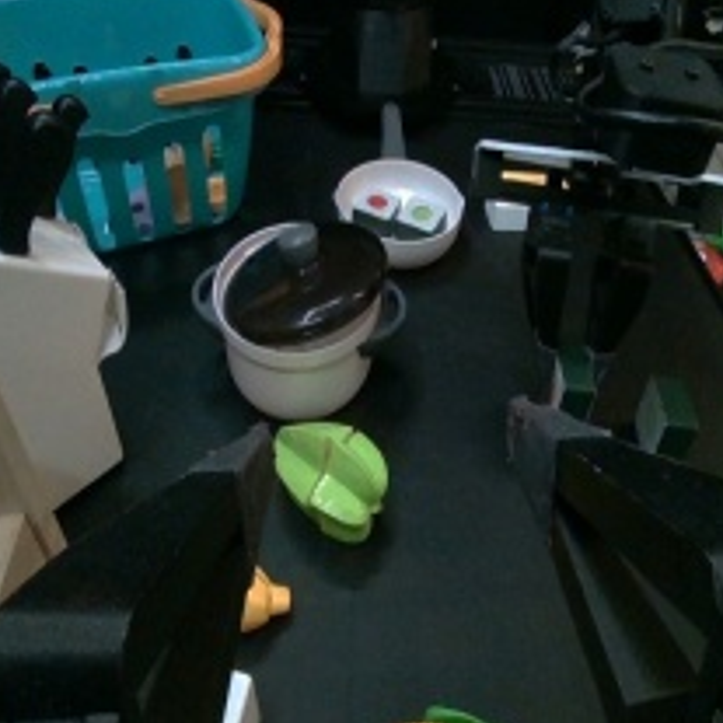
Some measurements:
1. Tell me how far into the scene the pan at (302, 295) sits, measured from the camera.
14.8 inches
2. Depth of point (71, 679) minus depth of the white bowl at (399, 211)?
-19.5 inches
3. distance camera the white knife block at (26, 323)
11.7 inches
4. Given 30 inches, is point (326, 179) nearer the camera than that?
yes
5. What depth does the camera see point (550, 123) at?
27.3 inches
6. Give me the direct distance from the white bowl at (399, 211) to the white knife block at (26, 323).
13.8 inches
